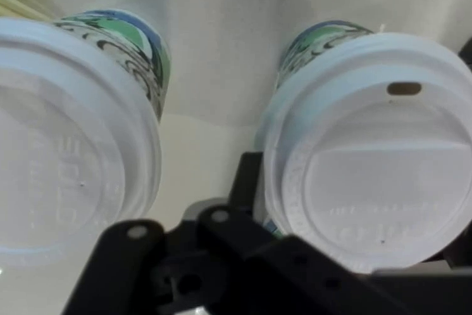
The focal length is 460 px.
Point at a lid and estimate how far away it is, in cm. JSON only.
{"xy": [30, 146], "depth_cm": 14.7}
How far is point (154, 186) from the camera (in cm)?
17.0
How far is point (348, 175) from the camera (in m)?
0.162
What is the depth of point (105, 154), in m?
0.150
